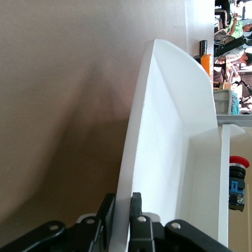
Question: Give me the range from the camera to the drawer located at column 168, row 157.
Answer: 289mm

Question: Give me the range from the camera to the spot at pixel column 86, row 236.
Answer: 99mm

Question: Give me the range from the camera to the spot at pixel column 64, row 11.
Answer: 211mm

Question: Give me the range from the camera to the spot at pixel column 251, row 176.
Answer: 310mm

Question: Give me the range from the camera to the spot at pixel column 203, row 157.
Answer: 352mm

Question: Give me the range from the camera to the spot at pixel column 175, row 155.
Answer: 307mm

